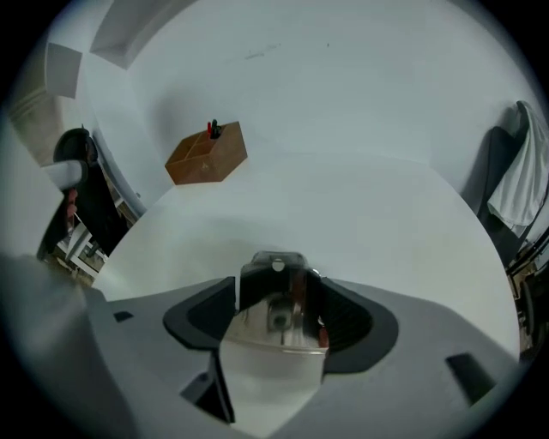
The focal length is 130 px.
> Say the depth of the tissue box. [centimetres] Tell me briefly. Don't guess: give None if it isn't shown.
None
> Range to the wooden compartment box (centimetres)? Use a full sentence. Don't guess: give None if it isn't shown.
The camera sees the wooden compartment box at a depth of 25.0 cm.
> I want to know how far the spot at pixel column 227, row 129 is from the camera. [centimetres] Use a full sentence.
Seen from the camera, the spot at pixel column 227, row 129 lies at a depth of 28.4 cm.
